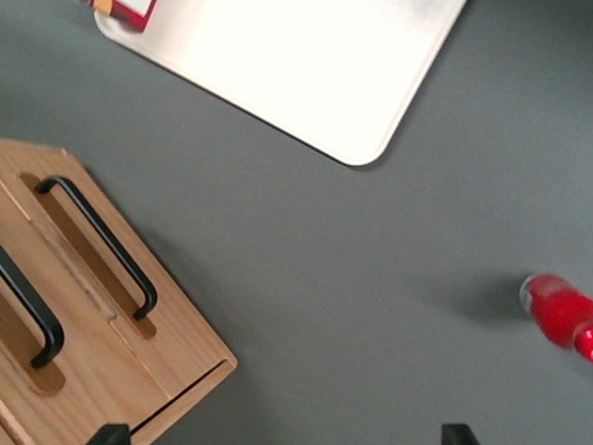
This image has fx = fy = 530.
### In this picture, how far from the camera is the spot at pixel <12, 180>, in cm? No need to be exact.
Measured from the camera, the spot at pixel <12, 180> is 52 cm away.

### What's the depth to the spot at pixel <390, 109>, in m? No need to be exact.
Seen from the camera, the spot at pixel <390, 109> lies at a depth of 0.58 m.

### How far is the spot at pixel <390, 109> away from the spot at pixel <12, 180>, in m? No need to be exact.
The spot at pixel <390, 109> and the spot at pixel <12, 180> are 0.39 m apart.

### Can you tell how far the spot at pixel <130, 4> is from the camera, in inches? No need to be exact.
The camera is separated from the spot at pixel <130, 4> by 23 in.

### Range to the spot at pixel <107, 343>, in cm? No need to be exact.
Along the camera's viewing axis, the spot at pixel <107, 343> is 46 cm out.

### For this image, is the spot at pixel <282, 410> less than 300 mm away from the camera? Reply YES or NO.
NO.

